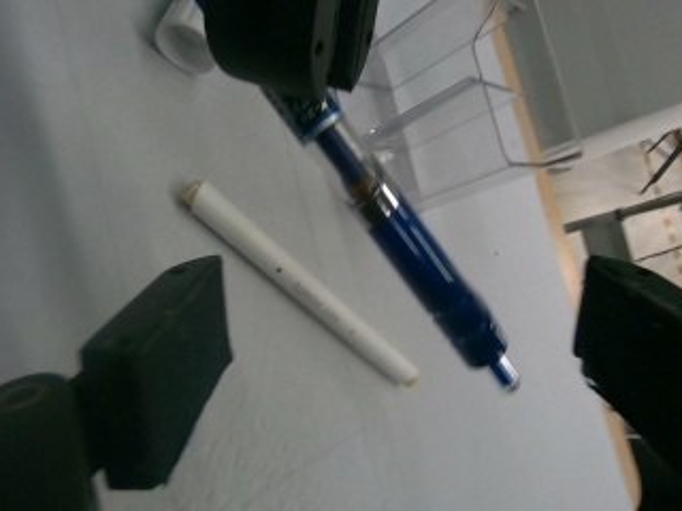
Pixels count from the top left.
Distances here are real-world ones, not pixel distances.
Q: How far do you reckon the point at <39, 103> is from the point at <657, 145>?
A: 456.4 cm
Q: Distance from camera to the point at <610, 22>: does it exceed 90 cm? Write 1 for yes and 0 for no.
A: 1
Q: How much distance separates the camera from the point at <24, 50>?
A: 15.8 cm
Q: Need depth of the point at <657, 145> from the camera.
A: 371.4 cm
